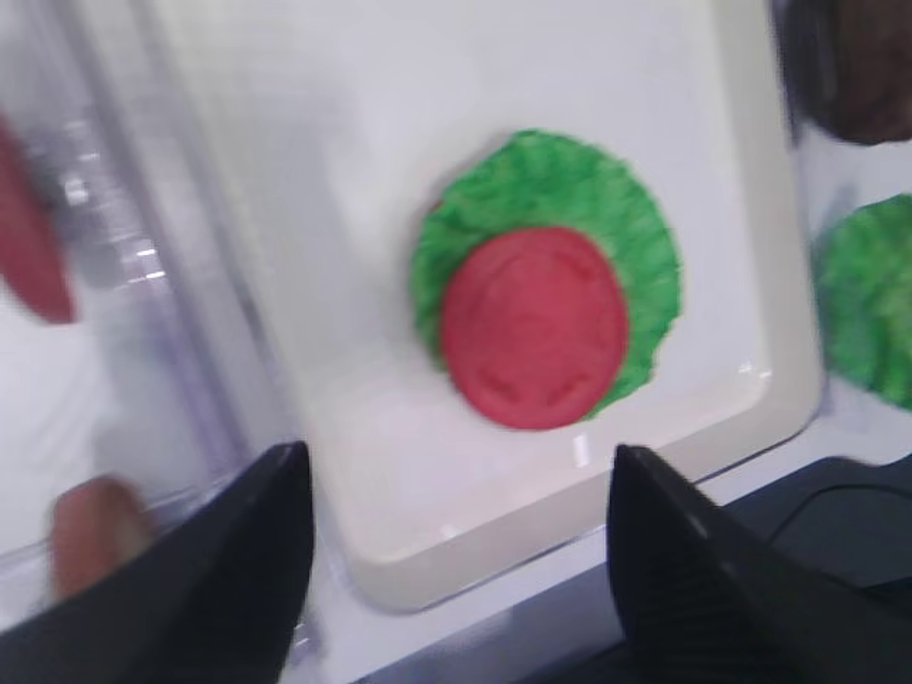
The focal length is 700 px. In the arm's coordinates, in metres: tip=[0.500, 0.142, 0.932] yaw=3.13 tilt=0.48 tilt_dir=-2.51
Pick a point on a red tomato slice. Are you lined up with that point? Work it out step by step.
Red tomato slice: pixel (533, 321)
Going straight down, the gripper lands at: (298, 352)
Error right in the picture ≈ 0.076 m
Error up in the picture ≈ 0.012 m
Picture right, in the arm's axes = (cos(yaw), sin(yaw)) = (cos(3.13), sin(3.13)) = (-1.000, 0.012)
Picture up, in the arm's axes = (-sin(yaw), cos(yaw)) = (-0.012, -1.000)
Move = error right × picture right + error up × picture up = 0.076 × (-1.000, 0.012) + 0.012 × (-0.012, -1.000) = (-0.076, -0.011) m
Goal = tip + move = (0.500, 0.142) + (-0.076, -0.011) = (0.424, 0.131) m
Length of the move = √((-0.076)² + (-0.011)²) = 0.077 m
Lined up (within 0.02 m)? 0.077 ≥ 0.02, so no
